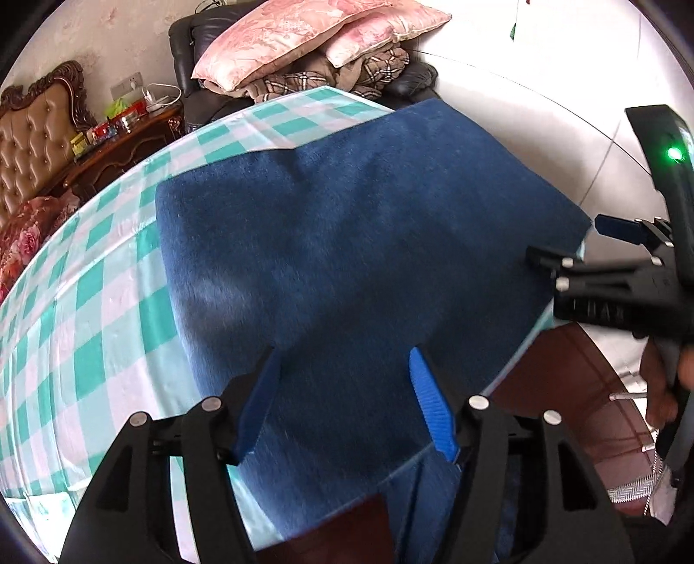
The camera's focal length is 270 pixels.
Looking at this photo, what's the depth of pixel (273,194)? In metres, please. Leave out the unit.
0.197
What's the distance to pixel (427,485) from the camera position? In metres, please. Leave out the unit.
0.162
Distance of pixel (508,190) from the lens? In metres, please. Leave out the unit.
0.188
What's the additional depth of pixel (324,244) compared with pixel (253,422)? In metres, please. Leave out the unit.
0.093
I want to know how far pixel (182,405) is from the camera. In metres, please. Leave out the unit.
0.147
